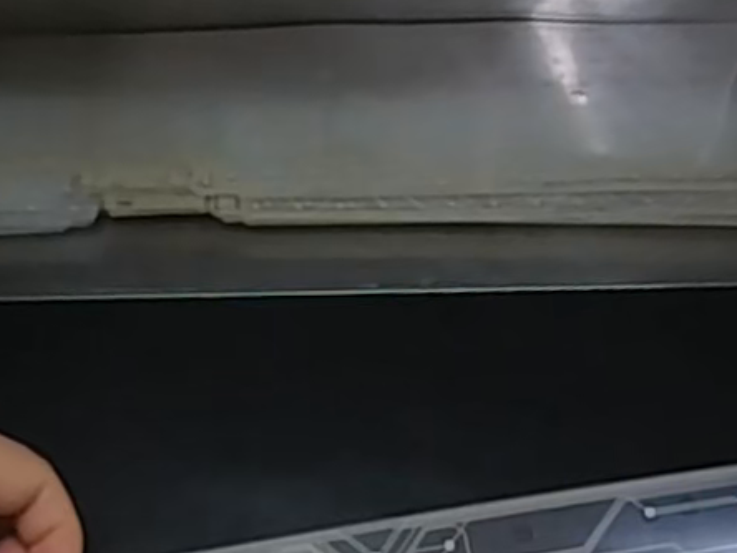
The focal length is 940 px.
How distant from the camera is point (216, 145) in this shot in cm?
43.4

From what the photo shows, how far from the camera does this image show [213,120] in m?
0.444

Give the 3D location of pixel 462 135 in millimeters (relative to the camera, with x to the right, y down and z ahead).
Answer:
(44, -67, 442)

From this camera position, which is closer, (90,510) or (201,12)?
(90,510)

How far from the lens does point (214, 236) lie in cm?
41.9

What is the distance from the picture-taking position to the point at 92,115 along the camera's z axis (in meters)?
0.450

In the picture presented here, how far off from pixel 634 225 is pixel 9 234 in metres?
0.276

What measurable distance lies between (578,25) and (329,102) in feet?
0.497

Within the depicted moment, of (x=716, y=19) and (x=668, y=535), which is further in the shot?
(x=716, y=19)

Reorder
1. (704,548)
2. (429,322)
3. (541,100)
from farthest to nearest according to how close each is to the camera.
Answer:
(541,100), (429,322), (704,548)

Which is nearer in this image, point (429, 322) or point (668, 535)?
point (668, 535)

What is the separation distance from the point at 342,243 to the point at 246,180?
0.052 meters

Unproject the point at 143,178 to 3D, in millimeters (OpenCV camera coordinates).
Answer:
(-102, -45, 426)

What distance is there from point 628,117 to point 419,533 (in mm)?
244

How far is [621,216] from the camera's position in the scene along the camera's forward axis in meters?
0.418

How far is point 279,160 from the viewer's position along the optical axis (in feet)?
1.415

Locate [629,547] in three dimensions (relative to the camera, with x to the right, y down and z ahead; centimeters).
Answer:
(7.9, 8.1, 29.0)

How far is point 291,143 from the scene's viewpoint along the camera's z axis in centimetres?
43.8

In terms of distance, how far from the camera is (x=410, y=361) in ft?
1.251

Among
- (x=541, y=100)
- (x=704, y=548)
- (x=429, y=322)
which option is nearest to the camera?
(x=704, y=548)

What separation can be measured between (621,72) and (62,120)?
0.914 feet

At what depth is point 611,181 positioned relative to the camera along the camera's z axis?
0.426m

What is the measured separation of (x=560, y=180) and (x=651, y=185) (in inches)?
1.61
